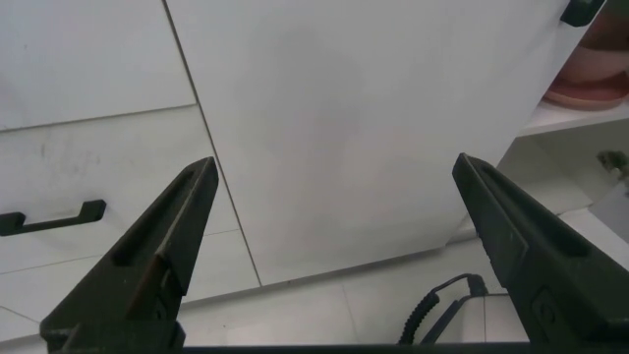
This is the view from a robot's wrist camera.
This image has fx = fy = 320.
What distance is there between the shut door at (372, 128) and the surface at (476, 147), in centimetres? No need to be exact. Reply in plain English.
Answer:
A straight line from the shut door at (372, 128) to the surface at (476, 147) would be 16 centimetres long.
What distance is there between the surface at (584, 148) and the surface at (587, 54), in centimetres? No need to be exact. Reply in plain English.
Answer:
A straight line from the surface at (584, 148) to the surface at (587, 54) would be 36 centimetres long.
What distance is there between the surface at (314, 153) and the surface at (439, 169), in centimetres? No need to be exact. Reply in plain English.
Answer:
A straight line from the surface at (314, 153) to the surface at (439, 169) would be 19 centimetres long.
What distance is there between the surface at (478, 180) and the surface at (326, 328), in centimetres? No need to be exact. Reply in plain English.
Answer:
A straight line from the surface at (478, 180) to the surface at (326, 328) would be 64 centimetres long.
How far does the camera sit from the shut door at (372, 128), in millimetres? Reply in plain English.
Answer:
The estimated depth of the shut door at (372, 128) from the camera is 333 millimetres.
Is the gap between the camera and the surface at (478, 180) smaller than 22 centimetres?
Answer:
Yes
